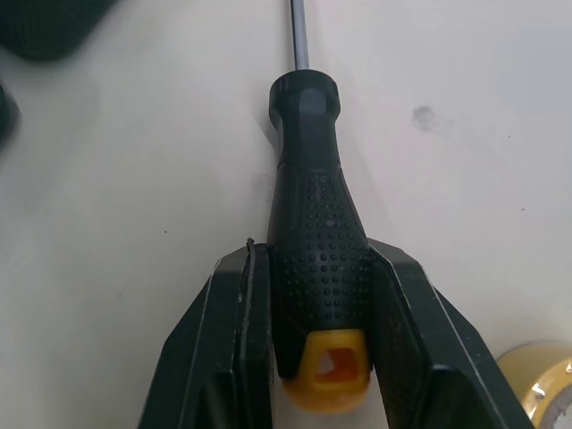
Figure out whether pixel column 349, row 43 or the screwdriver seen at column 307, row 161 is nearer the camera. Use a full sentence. Of the screwdriver seen at column 307, row 161 and pixel column 349, row 43, the one in front from the camera's view is the screwdriver seen at column 307, row 161.
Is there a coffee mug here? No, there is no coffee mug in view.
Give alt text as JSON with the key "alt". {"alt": "A dark-handled screwdriver between two gripper fingers on a pale surface"}
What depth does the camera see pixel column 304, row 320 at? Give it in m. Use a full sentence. Judging by eye, pixel column 304, row 320 is 0.075 m from the camera.
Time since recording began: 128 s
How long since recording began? 128 seconds
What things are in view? A screwdriver, two dark gripper fingers, a round yellow item and some dark green objects on a pale surface.
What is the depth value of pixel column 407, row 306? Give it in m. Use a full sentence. Pixel column 407, row 306 lies at roughly 0.064 m from the camera.
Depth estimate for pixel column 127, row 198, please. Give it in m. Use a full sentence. The distance from the camera to pixel column 127, row 198 is 0.102 m.
